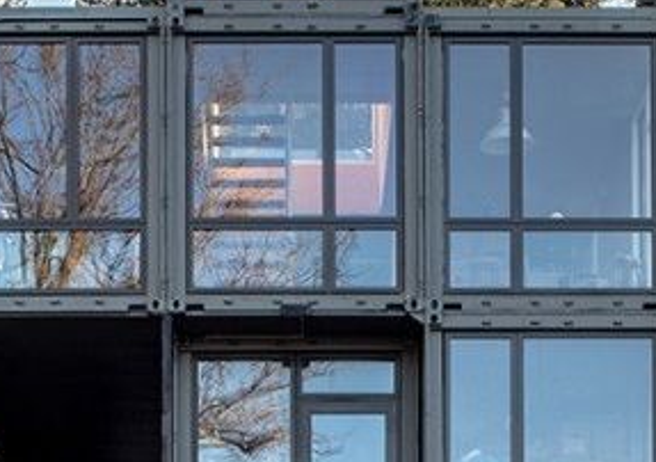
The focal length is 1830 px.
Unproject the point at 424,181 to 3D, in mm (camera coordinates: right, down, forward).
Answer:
(769, -393, 14633)

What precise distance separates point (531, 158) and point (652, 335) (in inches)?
67.5

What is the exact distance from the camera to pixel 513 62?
14.7 m

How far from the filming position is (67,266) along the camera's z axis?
576 inches

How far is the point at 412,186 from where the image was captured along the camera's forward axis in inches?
577

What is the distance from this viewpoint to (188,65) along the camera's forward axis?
14.7 metres

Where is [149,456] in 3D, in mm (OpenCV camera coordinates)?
(-1848, 2332, 19141)

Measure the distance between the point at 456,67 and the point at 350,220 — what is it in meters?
1.51

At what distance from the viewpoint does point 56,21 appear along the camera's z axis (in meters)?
14.6

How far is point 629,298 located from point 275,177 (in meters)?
3.00

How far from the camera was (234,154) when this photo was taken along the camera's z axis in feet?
48.3

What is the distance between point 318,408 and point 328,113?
8.07ft

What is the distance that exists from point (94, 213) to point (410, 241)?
99.5 inches

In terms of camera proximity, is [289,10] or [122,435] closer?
[289,10]

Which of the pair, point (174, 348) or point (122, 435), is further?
point (122, 435)

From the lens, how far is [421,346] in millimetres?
15012

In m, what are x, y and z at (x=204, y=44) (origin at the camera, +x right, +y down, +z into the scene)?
(-1.00, -1.51, 14.79)

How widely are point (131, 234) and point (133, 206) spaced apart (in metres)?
0.22

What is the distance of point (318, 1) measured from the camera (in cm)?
1483

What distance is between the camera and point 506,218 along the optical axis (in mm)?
14696
